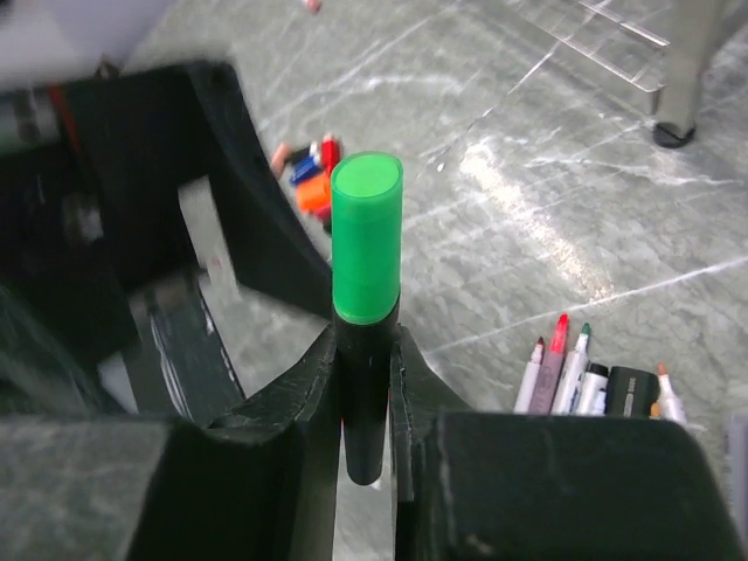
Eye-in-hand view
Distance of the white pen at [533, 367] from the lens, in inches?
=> Approximately 11 inches.
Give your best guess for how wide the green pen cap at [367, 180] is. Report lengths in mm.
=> Approximately 15 millimetres.
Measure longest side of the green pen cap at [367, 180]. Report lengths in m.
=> Approximately 0.04 metres.
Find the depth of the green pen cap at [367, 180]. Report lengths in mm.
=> Approximately 96 millimetres.
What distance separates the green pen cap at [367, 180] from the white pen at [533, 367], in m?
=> Approximately 0.23 metres.
